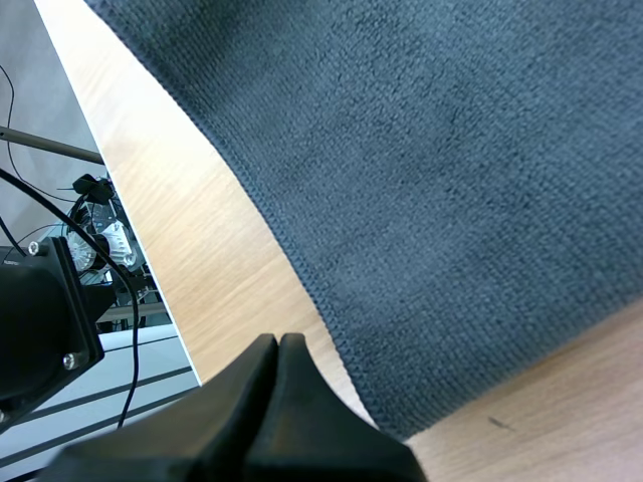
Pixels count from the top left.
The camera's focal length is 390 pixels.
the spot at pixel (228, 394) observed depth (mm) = 74
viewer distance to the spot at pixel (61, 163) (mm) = 1477
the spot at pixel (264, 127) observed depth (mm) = 137
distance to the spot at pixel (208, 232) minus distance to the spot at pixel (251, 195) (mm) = 35
